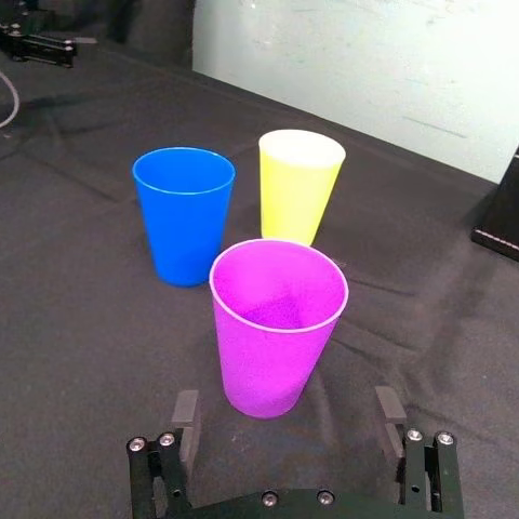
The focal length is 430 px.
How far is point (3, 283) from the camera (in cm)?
28.8
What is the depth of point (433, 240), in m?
0.385
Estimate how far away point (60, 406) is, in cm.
22.4
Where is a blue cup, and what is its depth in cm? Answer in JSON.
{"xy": [184, 213], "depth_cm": 25.4}
